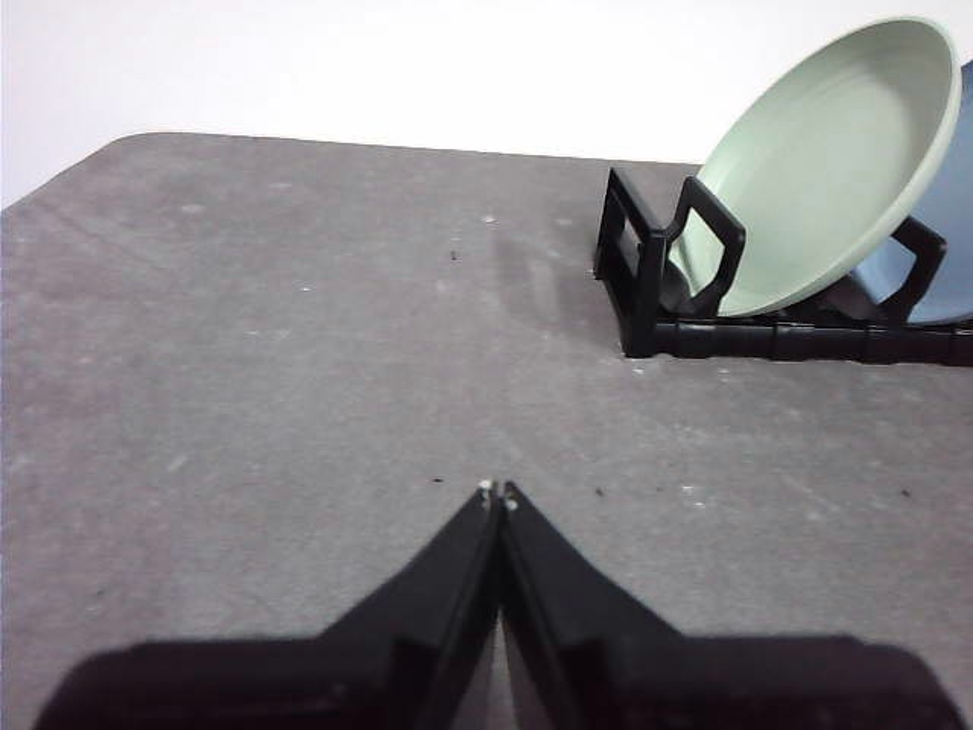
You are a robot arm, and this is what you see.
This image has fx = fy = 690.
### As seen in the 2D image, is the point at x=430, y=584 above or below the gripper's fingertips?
below

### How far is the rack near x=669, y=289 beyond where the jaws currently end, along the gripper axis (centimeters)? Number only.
30.2

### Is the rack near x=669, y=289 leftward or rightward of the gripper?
right

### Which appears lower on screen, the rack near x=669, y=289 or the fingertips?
the fingertips

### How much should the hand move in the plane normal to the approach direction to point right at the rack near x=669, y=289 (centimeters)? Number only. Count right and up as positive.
10.6, -3.4

